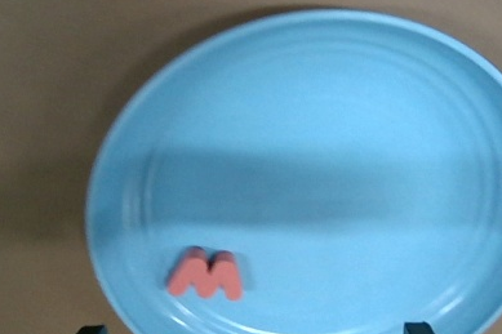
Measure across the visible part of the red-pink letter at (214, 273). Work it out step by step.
True span ~ 3.1 cm
Opposite edges: (173, 270), (240, 276)
Apparent span = sqrt((240 - 173)**2 + (276 - 270)**2) = 67 px
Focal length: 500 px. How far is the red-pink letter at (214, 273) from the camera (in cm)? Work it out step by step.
Distance from the camera = focal length * true span / apparent span = 500 * 3.1 / 67 = 23.1 cm
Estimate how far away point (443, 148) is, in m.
0.218
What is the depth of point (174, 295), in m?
0.236
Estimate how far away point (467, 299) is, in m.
0.244
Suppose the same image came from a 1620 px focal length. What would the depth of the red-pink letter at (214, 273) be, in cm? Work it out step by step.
Distance from the camera = focal length * true span / apparent span = 1620 * 3.1 / 67 = 75.0 cm
